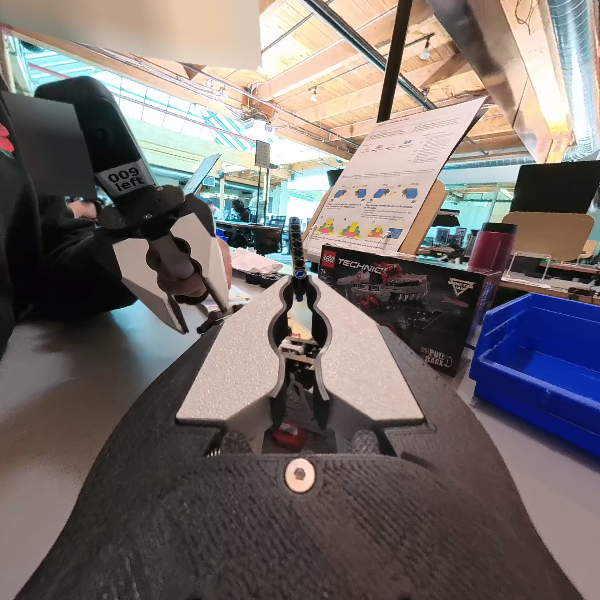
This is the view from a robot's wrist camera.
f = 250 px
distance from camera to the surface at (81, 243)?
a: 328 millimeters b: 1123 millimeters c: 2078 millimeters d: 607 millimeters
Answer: a
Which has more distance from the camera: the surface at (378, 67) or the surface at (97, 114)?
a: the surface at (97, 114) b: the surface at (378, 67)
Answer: b
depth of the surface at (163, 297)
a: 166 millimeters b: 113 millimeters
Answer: a
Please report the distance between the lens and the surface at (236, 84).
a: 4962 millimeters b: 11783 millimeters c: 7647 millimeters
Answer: a
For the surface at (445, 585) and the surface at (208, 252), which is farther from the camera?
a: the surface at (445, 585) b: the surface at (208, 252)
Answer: b
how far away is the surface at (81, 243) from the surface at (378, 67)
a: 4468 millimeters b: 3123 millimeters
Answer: a
